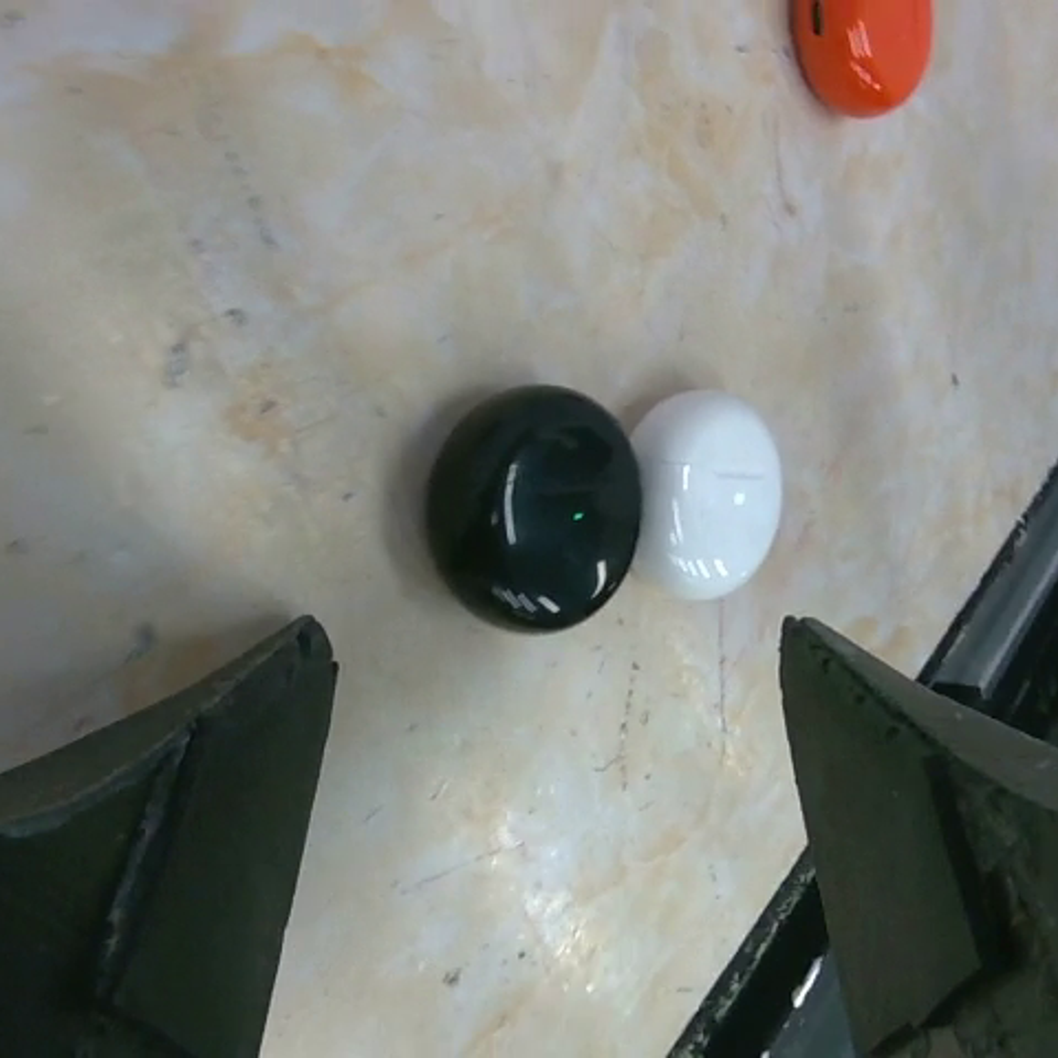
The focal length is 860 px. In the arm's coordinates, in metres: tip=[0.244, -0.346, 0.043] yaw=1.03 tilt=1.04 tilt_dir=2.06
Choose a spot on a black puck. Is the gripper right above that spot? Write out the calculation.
Black puck: pixel (532, 508)
Where the gripper would land: (498, 629)
Offset right in the picture ≈ 0.002 m
Offset up in the picture ≈ 0.022 m
Picture right, in the arm's axes = (cos(yaw), sin(yaw)) = (cos(1.03), sin(1.03)) = (0.515, 0.857)
Picture up, in the arm's axes = (-sin(yaw), cos(yaw)) = (-0.857, 0.515)
Move = offset right * picture right + offset up * picture up = 0.002 * (0.515, 0.857) + 0.022 * (-0.857, 0.515) = (-0.018, 0.013) m
Target = tip + move = (0.244, -0.346) + (-0.018, 0.013) = (0.226, -0.333) m
Distance to move = sqrt((-0.018)^2 + 0.013^2) = 0.022 m
Lined up (within 0.02 m)? 0.022 >= 0.02, so no
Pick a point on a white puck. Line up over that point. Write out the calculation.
White puck: pixel (708, 494)
Where the gripper would land: (498, 629)
Offset right in the picture ≈ 0.054 m
Offset up in the picture ≈ 0.025 m
Picture right, in the arm's axes = (cos(yaw), sin(yaw)) = (cos(1.03), sin(1.03)) = (0.515, 0.857)
Picture up, in the arm's axes = (-sin(yaw), cos(yaw)) = (-0.857, 0.515)
Move = offset right * picture right + offset up * picture up = 0.054 * (0.515, 0.857) + 0.025 * (-0.857, 0.515) = (0.006, 0.059) m
Target = tip + move = (0.244, -0.346) + (0.006, 0.059) = (0.250, -0.287) m
Distance to move = sqrt(0.006^2 + 0.059^2) = 0.059 m
Already lined up (within 0.02 m)? 0.059 >= 0.02, so no
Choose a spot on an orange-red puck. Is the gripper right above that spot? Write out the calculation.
Orange-red puck: pixel (862, 45)
Where the gripper would land: (498, 629)
Offset right in the picture ≈ 0.112 m
Offset up in the picture ≈ 0.142 m
Picture right, in the arm's axes = (cos(yaw), sin(yaw)) = (cos(1.03), sin(1.03)) = (0.515, 0.857)
Picture up, in the arm's axes = (-sin(yaw), cos(yaw)) = (-0.857, 0.515)
Move = offset right * picture right + offset up * picture up = 0.112 * (0.515, 0.857) + 0.142 * (-0.857, 0.515) = (-0.064, 0.169) m
Target = tip + move = (0.244, -0.346) + (-0.064, 0.169) = (0.180, -0.177) m
Distance to move = sqrt((-0.064)^2 + 0.169^2) = 0.181 m
Lined up (within 0.02 m)? 0.181 >= 0.02, so no
